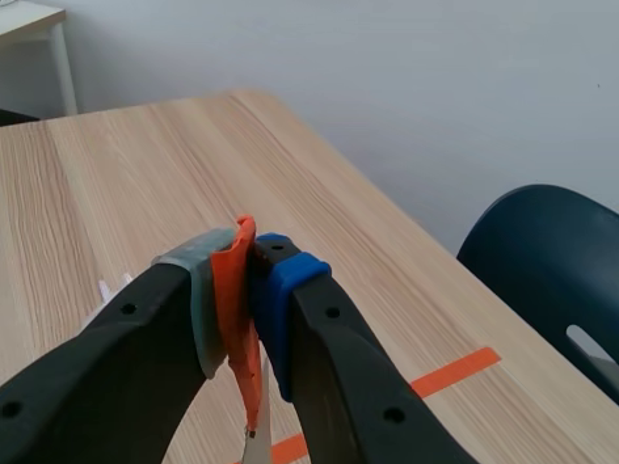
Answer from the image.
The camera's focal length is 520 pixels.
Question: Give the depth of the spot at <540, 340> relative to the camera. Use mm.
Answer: Looks like 542 millimetres.

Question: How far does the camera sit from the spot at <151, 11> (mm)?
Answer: Estimated at 1063 millimetres.

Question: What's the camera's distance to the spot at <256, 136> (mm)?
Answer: Looks like 833 millimetres.

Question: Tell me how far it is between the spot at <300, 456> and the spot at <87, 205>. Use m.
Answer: Roughly 0.436 metres.

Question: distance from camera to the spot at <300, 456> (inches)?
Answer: Estimated at 16.7 inches.

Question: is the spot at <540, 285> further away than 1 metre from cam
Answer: no

